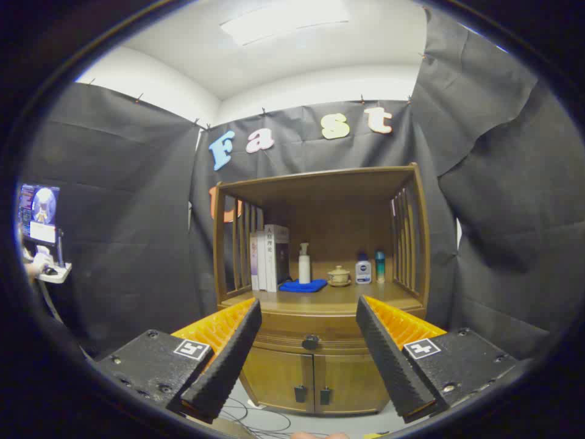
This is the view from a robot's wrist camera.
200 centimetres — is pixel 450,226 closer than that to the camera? Yes
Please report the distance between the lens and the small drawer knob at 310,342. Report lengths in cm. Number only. 35.8
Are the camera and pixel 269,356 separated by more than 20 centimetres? Yes
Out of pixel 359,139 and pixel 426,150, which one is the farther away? pixel 359,139
